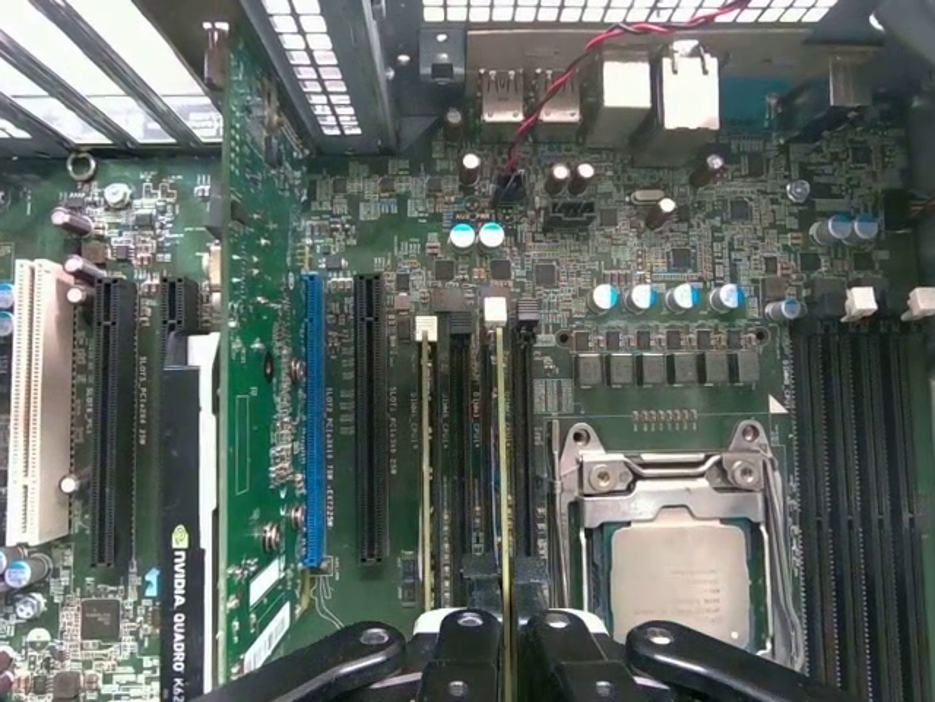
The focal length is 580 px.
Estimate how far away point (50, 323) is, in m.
0.177
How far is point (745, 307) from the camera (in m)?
0.196
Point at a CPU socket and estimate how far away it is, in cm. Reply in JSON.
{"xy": [680, 562], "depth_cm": 18.2}
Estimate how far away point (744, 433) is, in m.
0.193
